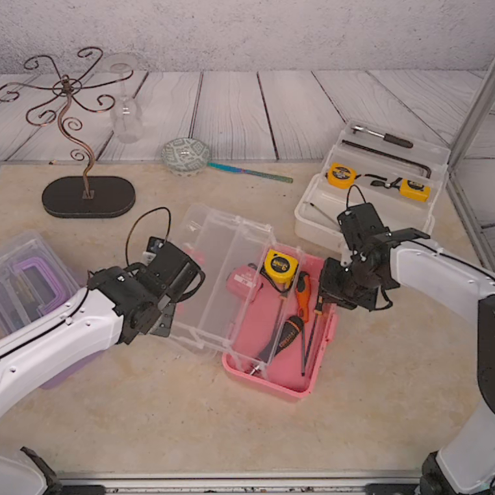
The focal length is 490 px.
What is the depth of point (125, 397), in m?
0.866
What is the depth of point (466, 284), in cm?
55.2
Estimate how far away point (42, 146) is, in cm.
123.3
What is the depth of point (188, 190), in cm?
117.5
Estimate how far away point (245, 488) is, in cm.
77.8
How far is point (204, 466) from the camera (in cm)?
79.1
